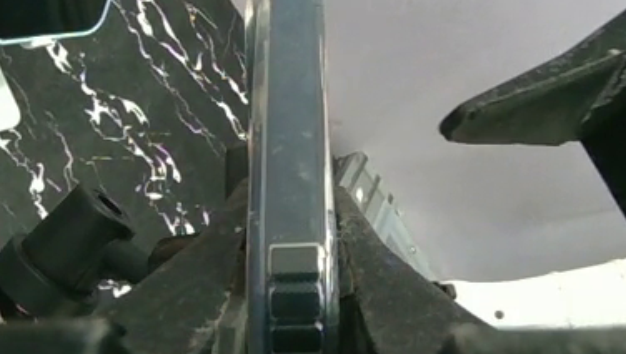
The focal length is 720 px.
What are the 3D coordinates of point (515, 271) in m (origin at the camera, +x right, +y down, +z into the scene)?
(0.232, 0.108, 0.845)

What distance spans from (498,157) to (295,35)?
696 mm

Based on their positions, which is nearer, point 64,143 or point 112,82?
point 64,143

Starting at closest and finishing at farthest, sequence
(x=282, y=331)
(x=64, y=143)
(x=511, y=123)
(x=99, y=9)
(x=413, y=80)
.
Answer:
1. (x=282, y=331)
2. (x=511, y=123)
3. (x=99, y=9)
4. (x=64, y=143)
5. (x=413, y=80)

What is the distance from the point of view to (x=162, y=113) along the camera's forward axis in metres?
0.588

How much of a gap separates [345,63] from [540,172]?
0.235 m

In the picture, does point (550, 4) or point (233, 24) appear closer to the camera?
point (550, 4)

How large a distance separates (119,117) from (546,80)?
15.70 inches

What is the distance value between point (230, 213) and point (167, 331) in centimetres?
4.8

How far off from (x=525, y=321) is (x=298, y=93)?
0.466m

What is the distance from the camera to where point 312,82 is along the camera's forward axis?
3.94 inches

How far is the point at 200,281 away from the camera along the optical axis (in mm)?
92

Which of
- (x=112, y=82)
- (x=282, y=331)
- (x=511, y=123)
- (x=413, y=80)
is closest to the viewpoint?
(x=282, y=331)

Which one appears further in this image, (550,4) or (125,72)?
(550,4)

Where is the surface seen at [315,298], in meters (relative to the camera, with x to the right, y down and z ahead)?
(0.000, 0.014, 0.086)

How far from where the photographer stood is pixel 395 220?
844 millimetres

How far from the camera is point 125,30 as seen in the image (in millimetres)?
584

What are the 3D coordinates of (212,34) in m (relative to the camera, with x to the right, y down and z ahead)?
(-0.097, -0.138, 0.682)

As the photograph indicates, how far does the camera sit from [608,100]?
23.7cm

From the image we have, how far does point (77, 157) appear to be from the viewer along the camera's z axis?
1.644ft

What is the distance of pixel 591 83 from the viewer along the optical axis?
0.720 feet

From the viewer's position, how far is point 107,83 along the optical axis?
1.800ft

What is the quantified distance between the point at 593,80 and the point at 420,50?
1.714 feet
